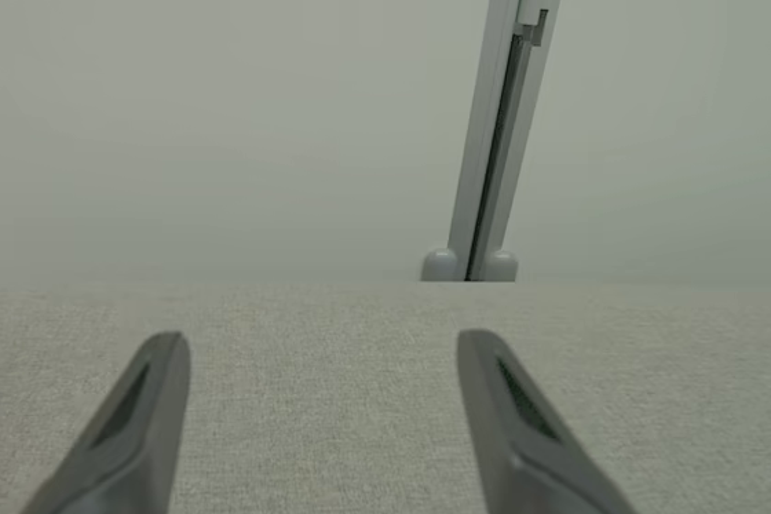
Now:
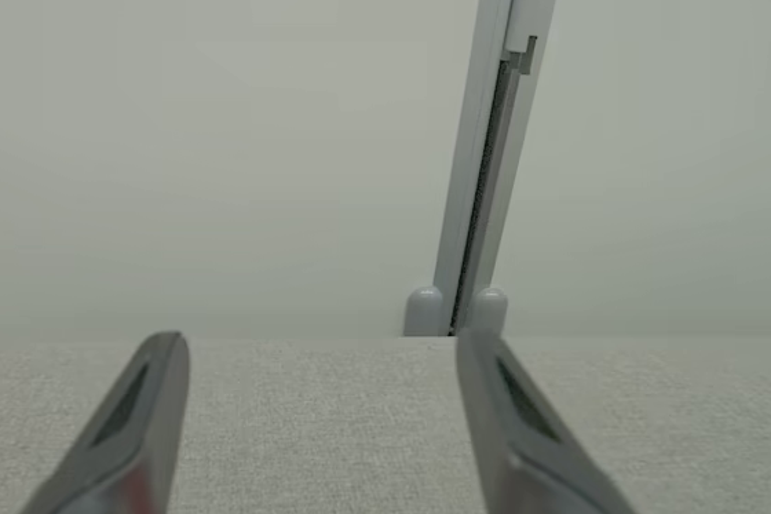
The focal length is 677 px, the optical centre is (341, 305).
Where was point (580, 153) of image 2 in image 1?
[588, 122]
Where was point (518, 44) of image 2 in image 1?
[529, 18]
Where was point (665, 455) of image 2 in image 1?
[651, 370]
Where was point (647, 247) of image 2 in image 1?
[652, 212]
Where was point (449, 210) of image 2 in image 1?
[464, 175]
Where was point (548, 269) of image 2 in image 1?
[557, 233]
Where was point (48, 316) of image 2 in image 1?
[90, 273]
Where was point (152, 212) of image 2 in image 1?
[186, 176]
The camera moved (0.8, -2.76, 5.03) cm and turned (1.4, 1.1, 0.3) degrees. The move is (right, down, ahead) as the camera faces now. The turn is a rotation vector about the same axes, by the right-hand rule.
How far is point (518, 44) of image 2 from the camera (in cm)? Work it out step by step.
In image 1: (529, 18)
Lens distortion: small
Corrected for the turn = (529, 18) rotated by (-1.4, -1.1, -0.3) degrees = (512, 38)
Disparity in x = 512 - 518 = -6 px, too small to triangulate
Depth by eye ≈ 63.5 cm
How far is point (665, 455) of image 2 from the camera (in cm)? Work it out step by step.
In image 1: (651, 370)
Lens distortion: small
Corrected for the turn = (651, 370) rotated by (-1.4, -1.1, -0.3) degrees = (637, 385)
Disparity in y = 385 - 455 = -70 px
Pixels from centre = 385 - 305 = 80 px
Depth = (focal length · move down - pixels from centre · move ahead) / disparity = (677 · (-2.76) - 80 · 5.03) / (-70) = (-1868.52 - 402.4) / (-70) = -2270.92 / (-70) = 32.4 cm
